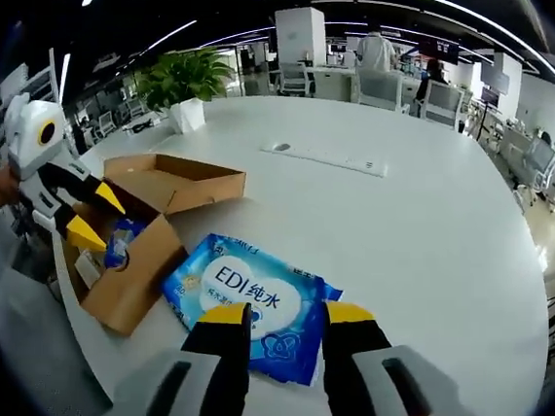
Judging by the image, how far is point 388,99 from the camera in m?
1.492

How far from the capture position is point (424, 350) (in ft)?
0.461

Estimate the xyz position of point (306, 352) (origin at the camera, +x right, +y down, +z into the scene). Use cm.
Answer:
(2.3, 12.4, 14.3)

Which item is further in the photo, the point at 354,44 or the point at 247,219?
the point at 354,44

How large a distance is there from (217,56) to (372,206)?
74.0cm

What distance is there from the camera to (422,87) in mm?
1529

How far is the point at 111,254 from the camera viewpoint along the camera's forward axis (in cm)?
20.7

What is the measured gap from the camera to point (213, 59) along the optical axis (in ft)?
1.929

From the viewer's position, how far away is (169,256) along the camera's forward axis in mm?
230

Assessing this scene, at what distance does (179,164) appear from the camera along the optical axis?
1.345 ft

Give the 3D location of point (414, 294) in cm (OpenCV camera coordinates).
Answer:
(16.7, 10.5, 19.5)

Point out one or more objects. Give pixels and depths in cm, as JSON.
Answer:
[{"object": "potted plant", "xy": [182, 81], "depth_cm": 56.1}, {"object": "brown cardboard shoe box", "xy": [135, 244], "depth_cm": 18.3}, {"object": "blue wipes pack", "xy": [282, 319], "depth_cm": 16.9}, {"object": "white worktop", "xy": [410, 236], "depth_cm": 26.0}]

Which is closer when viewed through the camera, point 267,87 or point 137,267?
point 137,267

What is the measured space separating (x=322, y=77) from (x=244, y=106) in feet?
7.680

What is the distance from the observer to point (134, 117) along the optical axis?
4.147 m

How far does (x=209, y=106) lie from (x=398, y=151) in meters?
0.994

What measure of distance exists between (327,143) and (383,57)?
218.5 centimetres

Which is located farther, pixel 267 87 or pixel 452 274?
pixel 267 87
